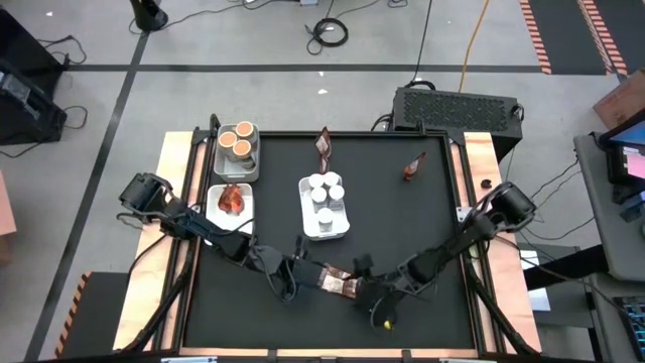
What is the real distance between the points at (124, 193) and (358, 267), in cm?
58.5
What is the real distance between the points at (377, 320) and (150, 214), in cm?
60.4
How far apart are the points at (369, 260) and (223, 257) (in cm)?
38.8
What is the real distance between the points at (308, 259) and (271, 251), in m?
0.133
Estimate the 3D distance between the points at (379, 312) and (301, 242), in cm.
27.4
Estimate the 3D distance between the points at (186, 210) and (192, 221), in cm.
2.9
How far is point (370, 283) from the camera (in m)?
0.818
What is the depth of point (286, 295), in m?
0.814
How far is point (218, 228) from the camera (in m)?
0.752
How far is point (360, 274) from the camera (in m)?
0.875
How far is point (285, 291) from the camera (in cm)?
81.9
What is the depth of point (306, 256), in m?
0.844
